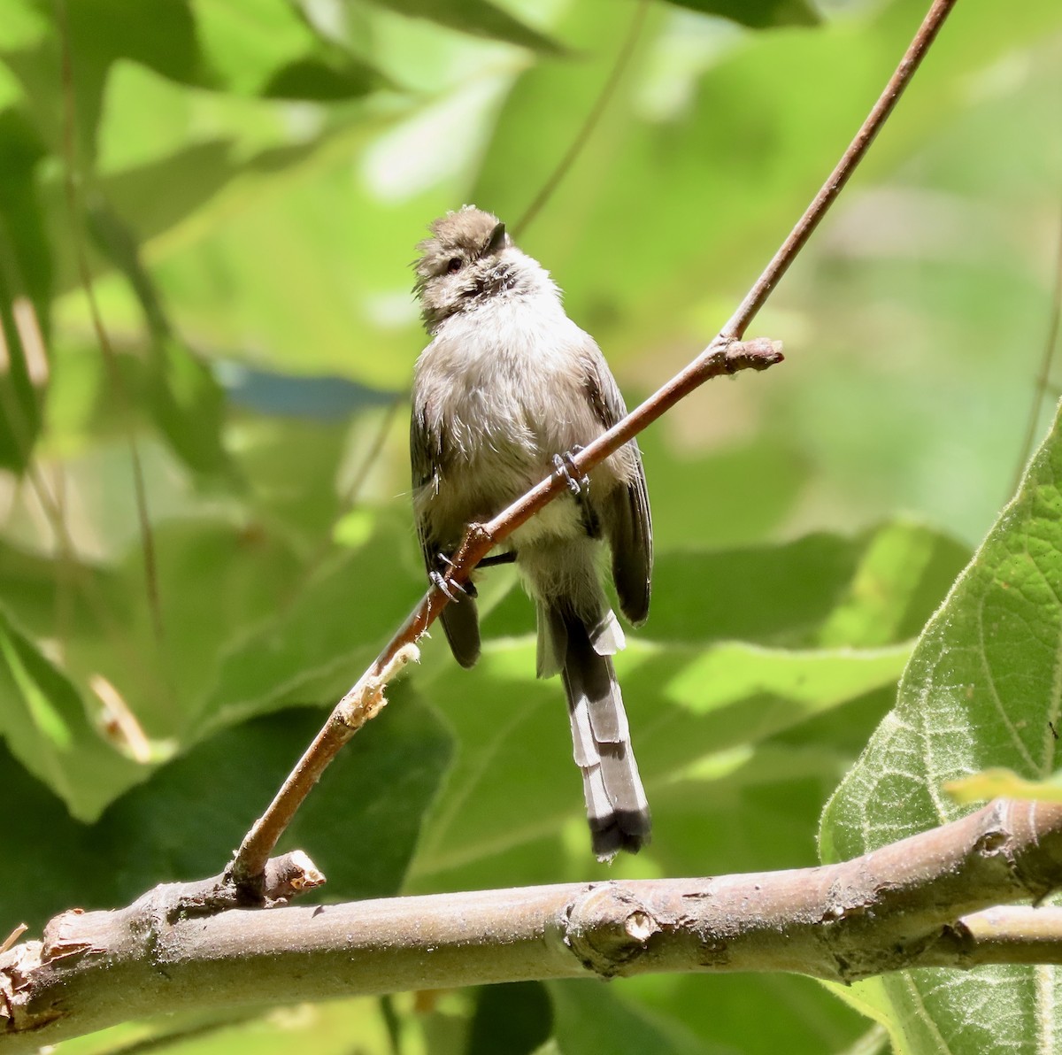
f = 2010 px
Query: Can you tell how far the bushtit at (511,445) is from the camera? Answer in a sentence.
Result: The camera is 0.343 m from the bushtit at (511,445).
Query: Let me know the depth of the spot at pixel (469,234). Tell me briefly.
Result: 0.377 m.
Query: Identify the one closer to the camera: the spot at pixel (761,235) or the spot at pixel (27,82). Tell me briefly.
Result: the spot at pixel (27,82)
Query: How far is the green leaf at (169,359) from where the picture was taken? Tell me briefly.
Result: Somewhere near 0.357 m.
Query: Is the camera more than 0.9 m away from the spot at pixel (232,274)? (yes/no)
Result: no
